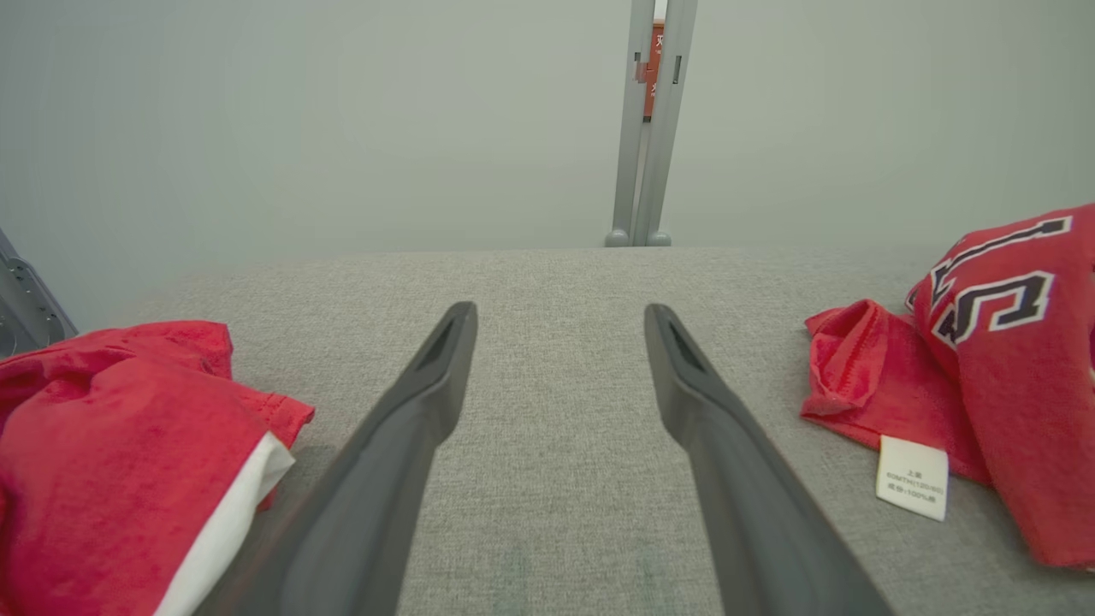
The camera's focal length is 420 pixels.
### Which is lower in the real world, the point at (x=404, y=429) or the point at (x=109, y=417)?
point at (x=109, y=417)

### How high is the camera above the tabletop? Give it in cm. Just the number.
16.8

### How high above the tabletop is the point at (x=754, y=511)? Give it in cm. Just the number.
10.9

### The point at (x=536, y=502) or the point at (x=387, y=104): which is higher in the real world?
point at (x=387, y=104)

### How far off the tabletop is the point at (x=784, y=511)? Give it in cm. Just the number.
11.0

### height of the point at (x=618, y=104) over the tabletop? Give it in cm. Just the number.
6.1

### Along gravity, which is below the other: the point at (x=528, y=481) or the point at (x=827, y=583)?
point at (x=528, y=481)

